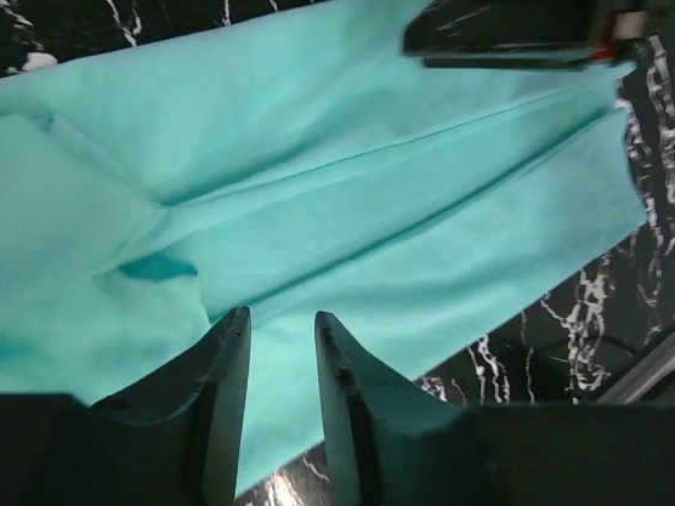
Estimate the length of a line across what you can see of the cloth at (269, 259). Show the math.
Actual size ≈ 23.8 cm
Edge pixels: (214, 30), (313, 443)
Apparent size = √((313 - 214)² + (443 - 30)²) = 425 px
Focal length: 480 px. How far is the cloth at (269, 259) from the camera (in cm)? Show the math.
Depth = focal length · actual size / apparent size = 480 · 23.8 / 425 = 26.9 cm
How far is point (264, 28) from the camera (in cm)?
23.7
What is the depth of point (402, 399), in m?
0.082
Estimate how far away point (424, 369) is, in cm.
31.9
